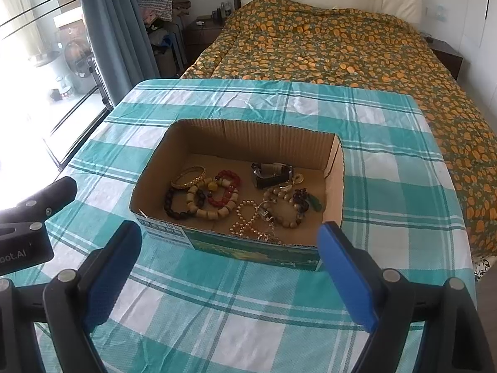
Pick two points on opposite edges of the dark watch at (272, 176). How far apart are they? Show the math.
Physical size ~ 7.0 cm
Edge pixels: (253, 176), (293, 176)
Size in pixels = 293 - 253 = 40 px
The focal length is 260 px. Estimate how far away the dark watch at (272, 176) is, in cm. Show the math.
Distance = focal length * physical size / size in pixels = 260 * 7.0 / 40 = 45.5 cm
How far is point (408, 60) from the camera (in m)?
1.345
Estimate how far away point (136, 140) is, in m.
0.582
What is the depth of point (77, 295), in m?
0.070
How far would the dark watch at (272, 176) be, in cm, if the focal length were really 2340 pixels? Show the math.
Distance = focal length * physical size / size in pixels = 2340 * 7.0 / 40 = 409.5 cm
